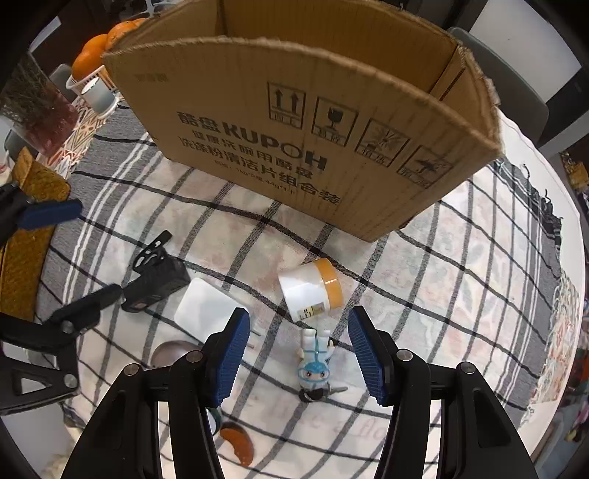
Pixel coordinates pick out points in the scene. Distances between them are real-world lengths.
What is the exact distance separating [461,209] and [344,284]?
0.567ft

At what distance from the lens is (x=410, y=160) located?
7.7 centimetres

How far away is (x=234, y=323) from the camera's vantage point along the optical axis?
9.9cm

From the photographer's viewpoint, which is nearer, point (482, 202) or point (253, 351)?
point (253, 351)

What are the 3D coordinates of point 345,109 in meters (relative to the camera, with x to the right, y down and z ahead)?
(0.017, -0.051, 0.068)

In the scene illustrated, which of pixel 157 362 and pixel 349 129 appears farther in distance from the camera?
pixel 157 362

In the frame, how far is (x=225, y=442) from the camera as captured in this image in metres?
0.158

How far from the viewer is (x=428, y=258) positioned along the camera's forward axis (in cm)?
20.0

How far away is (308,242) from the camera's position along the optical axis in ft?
0.645

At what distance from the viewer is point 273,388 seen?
6.81 inches

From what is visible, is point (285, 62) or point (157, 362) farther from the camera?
point (157, 362)

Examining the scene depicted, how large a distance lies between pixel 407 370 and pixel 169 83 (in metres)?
0.163

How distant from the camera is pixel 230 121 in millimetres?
101

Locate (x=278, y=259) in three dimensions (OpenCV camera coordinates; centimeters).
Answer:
(-1.6, 0.5, 19.3)

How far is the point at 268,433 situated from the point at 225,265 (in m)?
0.165

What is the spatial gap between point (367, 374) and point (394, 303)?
5.01 inches

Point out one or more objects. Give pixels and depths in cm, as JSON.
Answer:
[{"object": "checked tablecloth", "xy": [460, 295], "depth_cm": 19.5}, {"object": "open cardboard box", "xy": [302, 122], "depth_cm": 8.4}, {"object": "small blue-and-white figurine", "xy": [313, 363], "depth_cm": 15.8}, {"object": "orange lid", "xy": [332, 284], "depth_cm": 15.4}]

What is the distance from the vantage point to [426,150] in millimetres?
67
